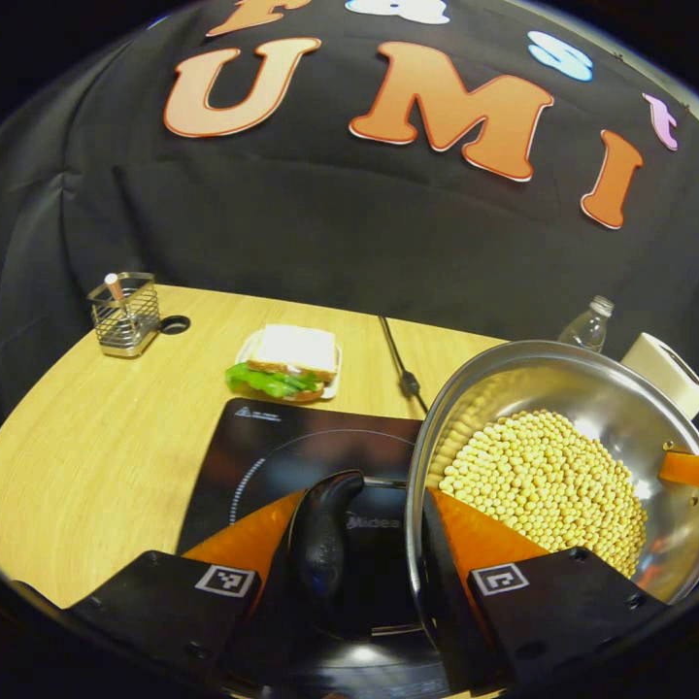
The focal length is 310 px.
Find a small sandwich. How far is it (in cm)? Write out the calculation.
Location: (287, 370)
Opposite edges: (250, 356), (337, 370)
Size in the image = sqrt((337 - 250)^2 + (370 - 356)^2) = 88 px
Actual size: about 11.1 cm
Depth = focal length * actual size / size in the image = 310 * 11.1 / 88 = 39.1 cm
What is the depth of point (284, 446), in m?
0.26
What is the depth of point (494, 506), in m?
0.17
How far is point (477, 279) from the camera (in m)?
0.61
